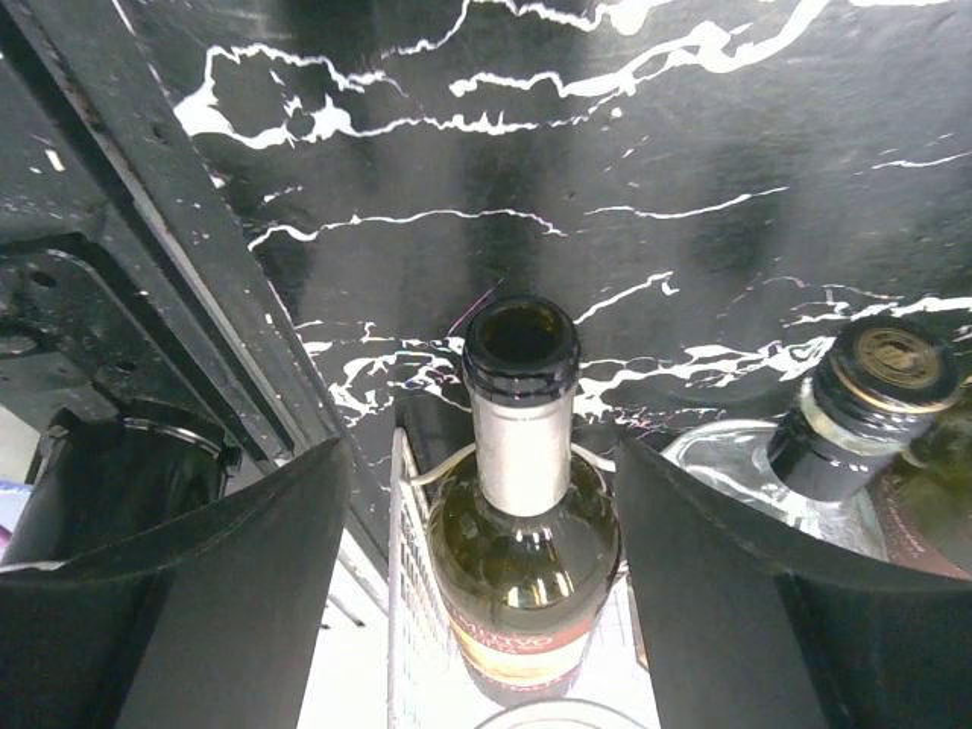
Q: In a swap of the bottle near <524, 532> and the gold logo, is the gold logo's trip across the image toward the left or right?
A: left
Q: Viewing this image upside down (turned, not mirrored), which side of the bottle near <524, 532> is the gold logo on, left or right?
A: left
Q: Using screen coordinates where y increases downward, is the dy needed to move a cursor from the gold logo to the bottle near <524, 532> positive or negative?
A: positive
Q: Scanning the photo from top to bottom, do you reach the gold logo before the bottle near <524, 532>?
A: yes
